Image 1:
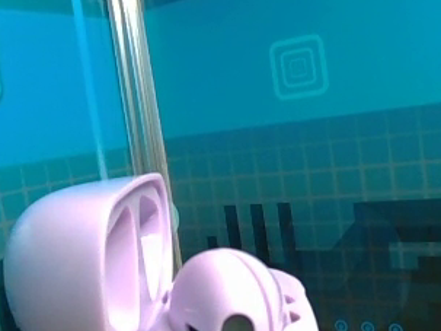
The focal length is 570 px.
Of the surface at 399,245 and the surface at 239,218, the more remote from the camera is the surface at 239,218.
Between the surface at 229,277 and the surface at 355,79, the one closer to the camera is the surface at 229,277.
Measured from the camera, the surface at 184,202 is 85.9 cm away.
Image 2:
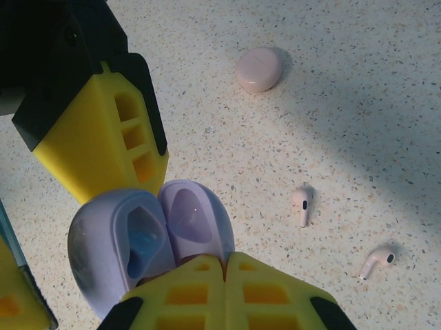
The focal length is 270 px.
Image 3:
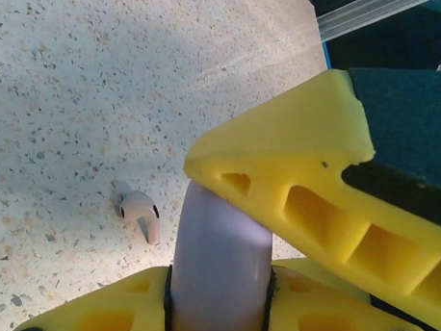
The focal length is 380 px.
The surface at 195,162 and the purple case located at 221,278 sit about 2.3 cm from each other.
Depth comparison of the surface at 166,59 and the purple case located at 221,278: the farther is the surface at 166,59.
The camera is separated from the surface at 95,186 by 17.9 cm.
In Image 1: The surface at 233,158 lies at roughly 80.2 cm from the camera.
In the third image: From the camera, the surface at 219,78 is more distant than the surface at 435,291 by 25.4 cm.
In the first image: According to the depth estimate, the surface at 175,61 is 83.2 cm from the camera.
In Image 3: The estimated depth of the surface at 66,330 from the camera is 6.4 cm.
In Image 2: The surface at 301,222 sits 23.2 cm from the camera.
